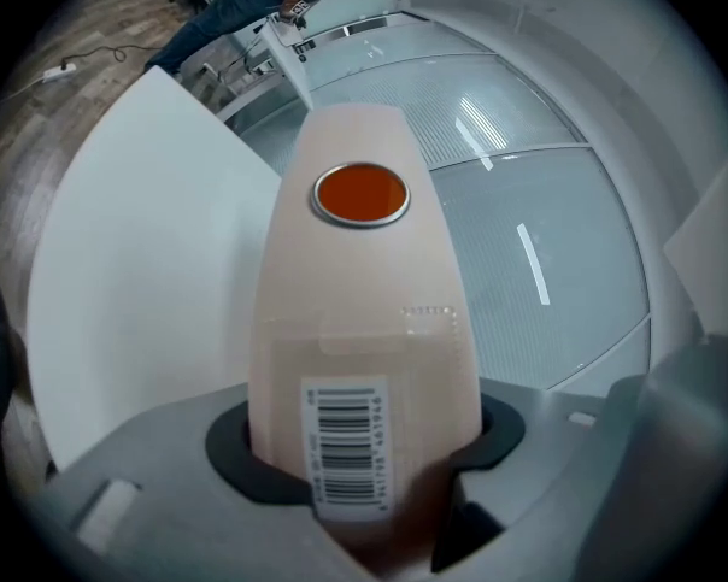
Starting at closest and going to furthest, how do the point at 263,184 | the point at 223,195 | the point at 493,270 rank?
the point at 223,195
the point at 263,184
the point at 493,270

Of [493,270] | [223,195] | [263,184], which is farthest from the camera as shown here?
[493,270]

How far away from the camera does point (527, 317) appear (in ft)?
1.889

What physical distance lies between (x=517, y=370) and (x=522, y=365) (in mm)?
28

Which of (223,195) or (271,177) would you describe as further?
(271,177)

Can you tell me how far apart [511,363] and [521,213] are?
0.625m

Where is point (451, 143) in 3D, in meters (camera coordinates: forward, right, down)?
(0.661, 0.411, -0.695)

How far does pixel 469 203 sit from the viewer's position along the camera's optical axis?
0.644 metres

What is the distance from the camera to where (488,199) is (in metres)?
0.623

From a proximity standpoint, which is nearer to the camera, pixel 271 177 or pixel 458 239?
pixel 271 177

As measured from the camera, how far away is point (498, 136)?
0.605 meters

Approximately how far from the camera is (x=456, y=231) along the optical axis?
2.149ft

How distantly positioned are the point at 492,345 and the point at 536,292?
0.289 m

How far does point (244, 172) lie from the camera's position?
20.2 cm

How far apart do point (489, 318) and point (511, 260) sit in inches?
9.83

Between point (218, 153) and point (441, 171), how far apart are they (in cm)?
81.7

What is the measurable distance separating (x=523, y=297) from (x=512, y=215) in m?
0.345

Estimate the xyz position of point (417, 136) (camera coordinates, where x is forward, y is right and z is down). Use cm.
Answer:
(69.7, 25.8, -74.9)

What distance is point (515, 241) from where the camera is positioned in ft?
1.952

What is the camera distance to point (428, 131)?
68.7 cm

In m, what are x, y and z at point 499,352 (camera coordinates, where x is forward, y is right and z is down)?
(0.599, 0.532, 0.247)

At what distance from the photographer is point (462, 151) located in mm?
649

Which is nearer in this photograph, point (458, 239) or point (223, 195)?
point (223, 195)
